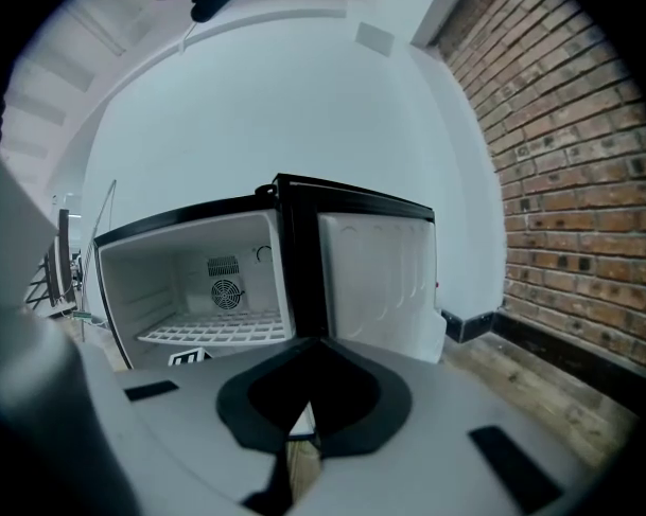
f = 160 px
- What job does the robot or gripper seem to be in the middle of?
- It seems to be opening or closing the door of an appliance, or reaching into it.
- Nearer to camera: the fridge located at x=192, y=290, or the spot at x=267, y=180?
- The fridge located at x=192, y=290
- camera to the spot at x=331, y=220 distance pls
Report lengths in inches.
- Approximately 6.4 inches
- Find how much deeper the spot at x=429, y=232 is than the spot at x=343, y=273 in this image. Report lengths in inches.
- Approximately 6.8 inches
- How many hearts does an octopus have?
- An octopus has three hearts.
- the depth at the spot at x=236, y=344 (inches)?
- Approximately 9.0 inches
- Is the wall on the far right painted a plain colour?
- No, that wall is made of exposed bricks.
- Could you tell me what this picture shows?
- A wide-angle view over a grey gripper shows an open black-edged fridge or freezer with a white interior, standing near a pale wall and a brick wall with wooden flooring.
